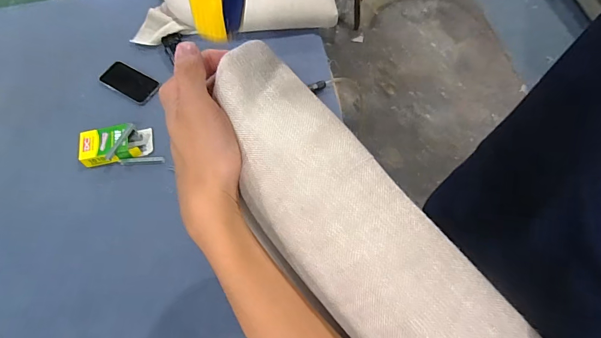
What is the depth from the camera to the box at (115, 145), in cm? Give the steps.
Edge pixels: (77, 152), (153, 139)
Actual size parallel to the image plane ~ 17.4 cm
Size in pixels = sqrt((153 - 77)**2 + (152 - 139)**2) = 77 px
Focal length ~ 350 px
Depth = focal length * actual size / size in pixels = 350 * 17.4 / 77 = 79.1 cm
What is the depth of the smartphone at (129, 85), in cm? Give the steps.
Edge pixels: (106, 69), (154, 95)
Actual size parallel to the image plane ~ 13.7 cm
Size in pixels = sqrt((154 - 106)**2 + (95 - 69)**2) = 55 px
Depth = focal length * actual size / size in pixels = 350 * 13.7 / 55 = 87.2 cm
